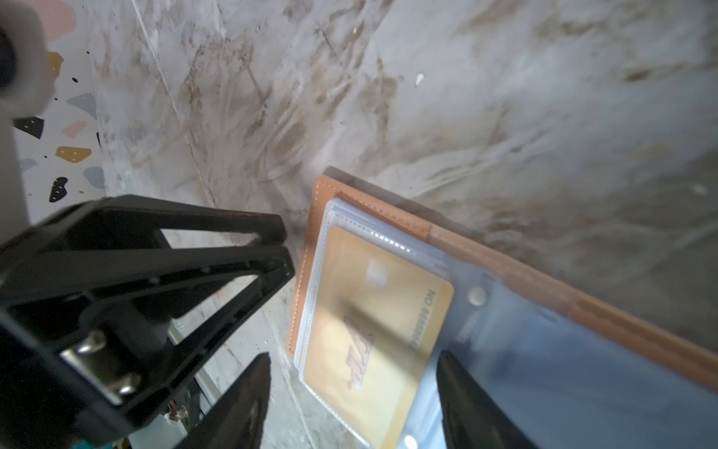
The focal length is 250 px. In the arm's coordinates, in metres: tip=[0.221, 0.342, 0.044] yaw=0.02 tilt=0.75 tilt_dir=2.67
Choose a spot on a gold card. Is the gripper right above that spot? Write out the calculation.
Gold card: pixel (373, 334)
Spot straight below the gripper: (372, 348)
Offset right in the picture ≈ 0.001 m
Offset up in the picture ≈ 0.007 m
Picture right, in the arm's axes = (cos(yaw), sin(yaw)) = (cos(0.02), sin(0.02)) = (1.000, 0.020)
Picture up, in the arm's axes = (-sin(yaw), cos(yaw)) = (-0.020, 1.000)
Move = offset right · picture right + offset up · picture up = 0.001 · (1.000, 0.020) + 0.007 · (-0.020, 1.000) = (0.001, 0.007) m
Target = tip + move = (0.221, 0.342) + (0.001, 0.007) = (0.222, 0.349) m
Length of the move = √(0.001² + 0.007²) = 0.007 m
Lined up (within 0.02 m)? 0.007 < 0.02, so yes
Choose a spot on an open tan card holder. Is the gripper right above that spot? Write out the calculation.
Open tan card holder: pixel (524, 272)
Spot straight below the gripper: (372, 348)
Offset right in the picture ≈ 0.050 m
Offset up in the picture ≈ 0.038 m
Picture right, in the arm's axes = (cos(yaw), sin(yaw)) = (cos(0.02), sin(0.02)) = (1.000, 0.020)
Picture up, in the arm's axes = (-sin(yaw), cos(yaw)) = (-0.020, 1.000)
Move = offset right · picture right + offset up · picture up = 0.050 · (1.000, 0.020) + 0.038 · (-0.020, 1.000) = (0.049, 0.039) m
Target = tip + move = (0.221, 0.342) + (0.049, 0.039) = (0.270, 0.381) m
Length of the move = √(0.049² + 0.039²) = 0.063 m
Lined up (within 0.02 m)? 0.063 ≥ 0.02, so no
